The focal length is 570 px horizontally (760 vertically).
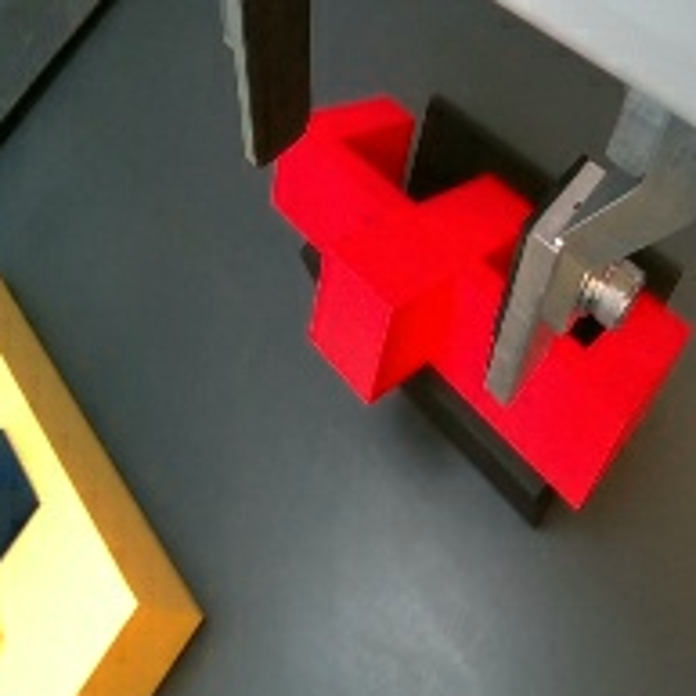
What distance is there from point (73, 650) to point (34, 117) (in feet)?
1.01

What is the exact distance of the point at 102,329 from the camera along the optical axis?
0.32m

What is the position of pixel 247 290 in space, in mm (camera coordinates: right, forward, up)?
(-54, 302, 23)

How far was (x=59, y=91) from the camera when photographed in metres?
0.40

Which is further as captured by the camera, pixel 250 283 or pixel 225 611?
pixel 250 283

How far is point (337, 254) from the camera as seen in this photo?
18.0 centimetres

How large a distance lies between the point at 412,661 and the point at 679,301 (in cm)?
15.9

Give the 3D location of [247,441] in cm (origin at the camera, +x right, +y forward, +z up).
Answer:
(-4.9, 27.5, -3.4)

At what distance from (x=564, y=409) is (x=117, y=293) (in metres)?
0.26

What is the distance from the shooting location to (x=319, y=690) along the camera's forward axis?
0.23 metres

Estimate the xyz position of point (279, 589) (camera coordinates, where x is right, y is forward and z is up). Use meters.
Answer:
(-0.030, 0.249, -0.080)

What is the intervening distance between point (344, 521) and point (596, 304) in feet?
0.49

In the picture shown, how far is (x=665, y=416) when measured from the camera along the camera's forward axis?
0.23 meters

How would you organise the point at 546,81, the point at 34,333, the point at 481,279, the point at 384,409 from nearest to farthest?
the point at 481,279 → the point at 384,409 → the point at 546,81 → the point at 34,333

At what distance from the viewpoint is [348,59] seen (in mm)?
331

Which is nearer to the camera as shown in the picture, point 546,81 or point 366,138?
point 366,138

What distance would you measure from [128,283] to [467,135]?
20.1cm

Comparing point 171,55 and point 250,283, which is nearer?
point 250,283

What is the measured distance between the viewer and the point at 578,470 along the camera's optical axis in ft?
0.58

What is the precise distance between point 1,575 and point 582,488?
0.22 meters

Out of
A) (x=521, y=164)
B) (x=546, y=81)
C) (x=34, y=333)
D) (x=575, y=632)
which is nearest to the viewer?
(x=575, y=632)

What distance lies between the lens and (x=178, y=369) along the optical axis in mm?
299

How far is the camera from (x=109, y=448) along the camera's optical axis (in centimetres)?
29.6
